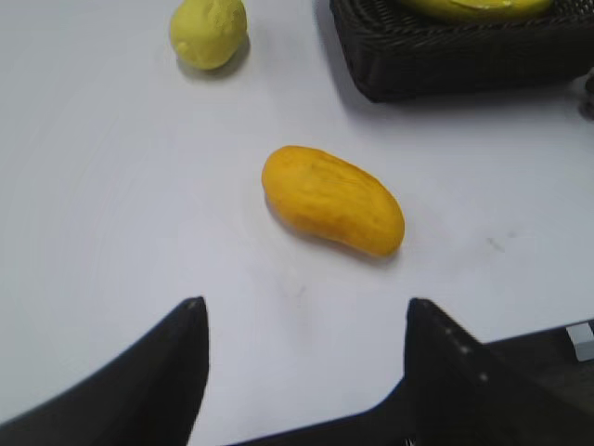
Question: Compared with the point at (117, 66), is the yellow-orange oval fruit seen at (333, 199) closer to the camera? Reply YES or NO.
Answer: YES

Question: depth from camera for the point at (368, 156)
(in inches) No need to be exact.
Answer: 16in

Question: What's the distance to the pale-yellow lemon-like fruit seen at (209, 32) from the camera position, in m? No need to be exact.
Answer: 0.39m

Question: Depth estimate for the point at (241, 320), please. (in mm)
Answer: 332mm

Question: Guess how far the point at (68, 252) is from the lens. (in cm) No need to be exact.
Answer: 35cm

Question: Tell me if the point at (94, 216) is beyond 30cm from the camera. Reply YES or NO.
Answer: YES

